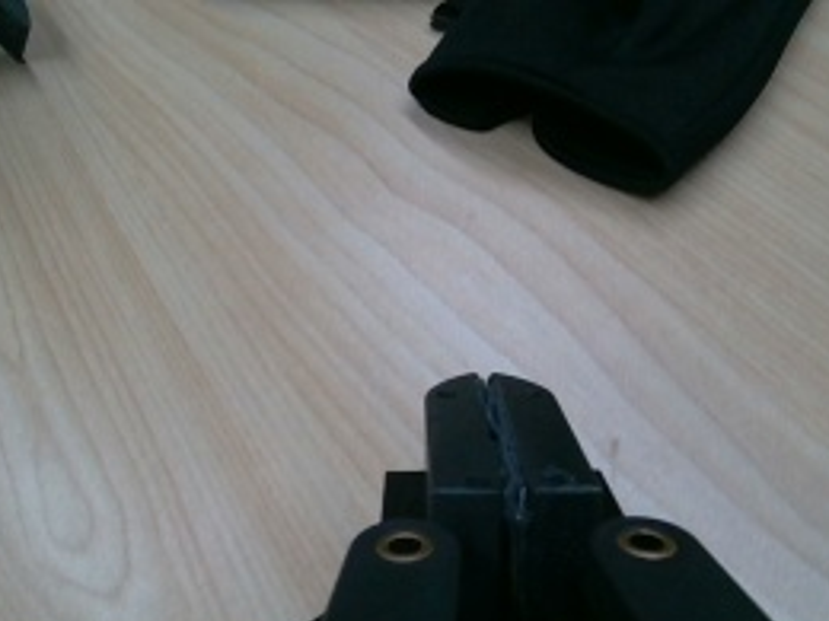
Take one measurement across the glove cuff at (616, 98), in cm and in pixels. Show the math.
Physical span: about 10.3 cm
Edges: (416, 98), (757, 98)
Span in pixels = 757 - 416 = 341 px
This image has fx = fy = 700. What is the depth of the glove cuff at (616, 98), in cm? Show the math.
Distance from the camera = focal length * physical span / span in pixels = 700 * 10.3 / 341 = 21.1 cm
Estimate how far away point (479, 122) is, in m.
0.209
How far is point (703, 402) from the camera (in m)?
0.159
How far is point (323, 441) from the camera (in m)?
0.158
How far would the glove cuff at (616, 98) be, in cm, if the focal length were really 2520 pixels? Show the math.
Distance from the camera = focal length * physical span / span in pixels = 2520 * 10.3 / 341 = 76.1 cm
